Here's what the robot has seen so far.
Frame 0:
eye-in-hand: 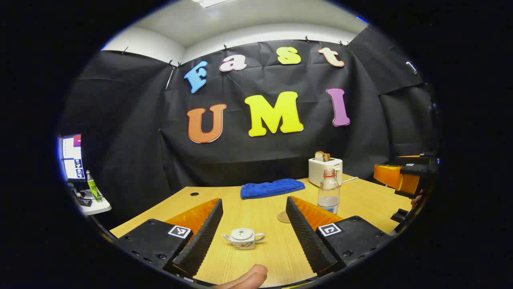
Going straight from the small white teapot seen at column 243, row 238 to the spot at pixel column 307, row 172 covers 652 mm.
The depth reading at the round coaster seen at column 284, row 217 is 394 mm.
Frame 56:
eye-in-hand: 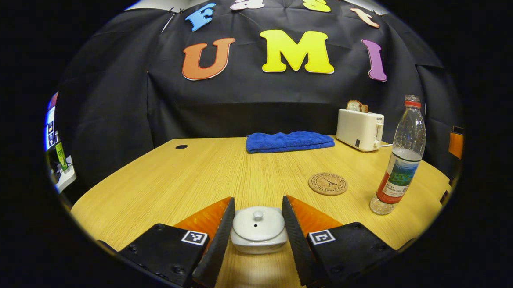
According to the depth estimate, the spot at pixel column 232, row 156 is 447 mm from the camera.
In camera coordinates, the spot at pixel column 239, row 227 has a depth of 105 mm.
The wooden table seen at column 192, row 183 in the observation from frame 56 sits 287 mm from the camera.
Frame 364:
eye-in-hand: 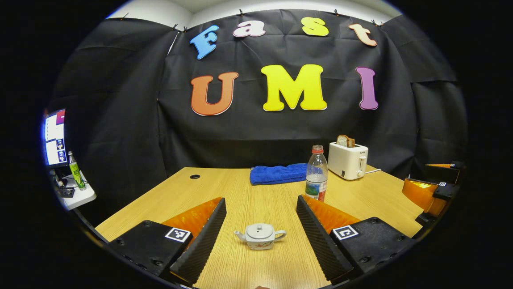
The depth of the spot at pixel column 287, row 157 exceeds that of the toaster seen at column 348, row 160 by 245 mm.
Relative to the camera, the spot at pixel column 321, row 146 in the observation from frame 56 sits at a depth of 495 mm.
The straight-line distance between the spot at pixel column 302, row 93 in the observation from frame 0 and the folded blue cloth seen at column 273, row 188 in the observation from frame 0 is 702 mm.
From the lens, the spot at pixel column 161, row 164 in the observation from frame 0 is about 764 mm away.
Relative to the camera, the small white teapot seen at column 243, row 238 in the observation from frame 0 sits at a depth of 211 mm.
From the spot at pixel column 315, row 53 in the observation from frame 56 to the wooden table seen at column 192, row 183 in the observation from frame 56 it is 768 mm.
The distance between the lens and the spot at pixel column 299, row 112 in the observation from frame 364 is 705 mm.
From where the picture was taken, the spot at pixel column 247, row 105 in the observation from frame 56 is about 615 mm away.
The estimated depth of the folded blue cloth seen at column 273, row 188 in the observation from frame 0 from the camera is 650 mm.
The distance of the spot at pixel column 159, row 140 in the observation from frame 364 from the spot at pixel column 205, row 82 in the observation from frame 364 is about 524 mm.
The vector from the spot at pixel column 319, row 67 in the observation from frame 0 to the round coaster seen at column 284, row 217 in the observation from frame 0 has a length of 1126 mm.
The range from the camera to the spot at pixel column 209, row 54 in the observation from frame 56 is 570 mm.
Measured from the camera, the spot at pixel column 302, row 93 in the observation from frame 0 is 758 mm away.
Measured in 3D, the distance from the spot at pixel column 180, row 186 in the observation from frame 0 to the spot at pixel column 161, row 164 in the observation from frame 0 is 238 mm.
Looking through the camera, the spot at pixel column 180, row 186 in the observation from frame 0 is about 812 mm away.
